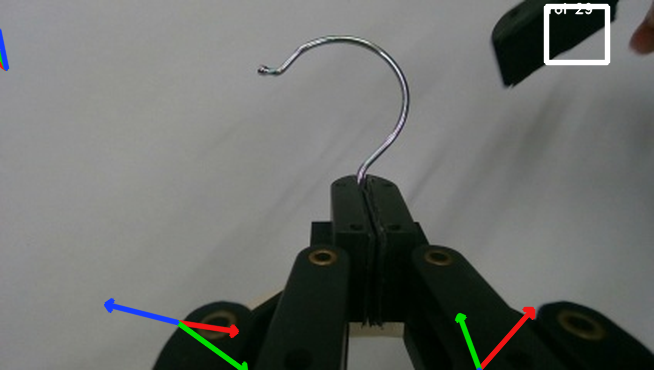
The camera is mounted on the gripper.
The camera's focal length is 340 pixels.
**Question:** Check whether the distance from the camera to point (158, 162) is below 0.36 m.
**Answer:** yes

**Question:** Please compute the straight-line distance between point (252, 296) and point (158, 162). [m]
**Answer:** 0.091 m

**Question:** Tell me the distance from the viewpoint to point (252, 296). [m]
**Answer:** 0.144 m

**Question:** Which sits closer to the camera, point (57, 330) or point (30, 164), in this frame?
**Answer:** point (57, 330)

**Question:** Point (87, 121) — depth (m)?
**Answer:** 0.193 m

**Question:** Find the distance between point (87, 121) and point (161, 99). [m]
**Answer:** 0.043 m

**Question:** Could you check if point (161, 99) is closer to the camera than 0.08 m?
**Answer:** no

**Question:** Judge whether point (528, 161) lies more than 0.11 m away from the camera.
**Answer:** yes

